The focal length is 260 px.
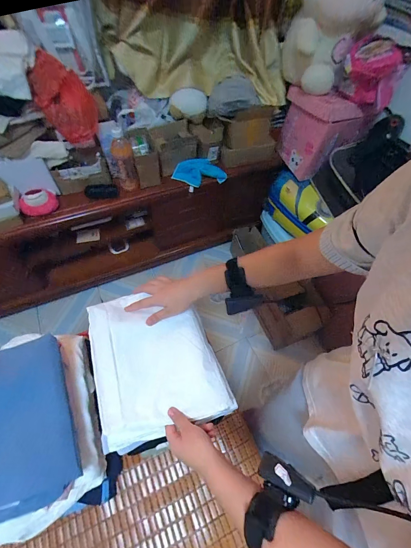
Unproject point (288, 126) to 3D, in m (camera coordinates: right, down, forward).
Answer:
(0.313, -0.558, 0.980)

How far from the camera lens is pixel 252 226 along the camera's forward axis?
4.650 feet

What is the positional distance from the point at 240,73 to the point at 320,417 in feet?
3.247

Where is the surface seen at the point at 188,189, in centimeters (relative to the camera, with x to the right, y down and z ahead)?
(-6.5, -33.4, 102.3)

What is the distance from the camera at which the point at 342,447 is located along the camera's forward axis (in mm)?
367

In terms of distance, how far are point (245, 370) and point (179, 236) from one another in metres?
0.724

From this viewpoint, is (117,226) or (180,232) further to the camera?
(180,232)

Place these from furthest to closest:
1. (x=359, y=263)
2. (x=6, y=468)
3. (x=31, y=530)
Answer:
(x=31, y=530) > (x=6, y=468) > (x=359, y=263)

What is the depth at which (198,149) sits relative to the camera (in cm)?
100.2

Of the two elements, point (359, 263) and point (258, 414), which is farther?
point (258, 414)

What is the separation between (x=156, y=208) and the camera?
1.106m

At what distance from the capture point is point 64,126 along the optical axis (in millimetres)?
835

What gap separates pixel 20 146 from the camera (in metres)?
0.791

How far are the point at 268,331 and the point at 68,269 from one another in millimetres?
1030

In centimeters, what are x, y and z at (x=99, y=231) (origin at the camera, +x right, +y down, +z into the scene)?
(-46.4, -18.7, 113.5)

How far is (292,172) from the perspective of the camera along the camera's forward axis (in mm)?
1087

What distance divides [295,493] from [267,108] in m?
1.066

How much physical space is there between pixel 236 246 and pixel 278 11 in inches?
38.67

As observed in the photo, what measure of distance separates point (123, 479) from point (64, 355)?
1.032ft

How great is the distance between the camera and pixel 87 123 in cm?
85.6

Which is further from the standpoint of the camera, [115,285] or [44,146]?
[115,285]

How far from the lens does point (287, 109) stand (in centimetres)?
98.2

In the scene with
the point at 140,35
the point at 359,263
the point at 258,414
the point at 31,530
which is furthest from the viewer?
the point at 258,414
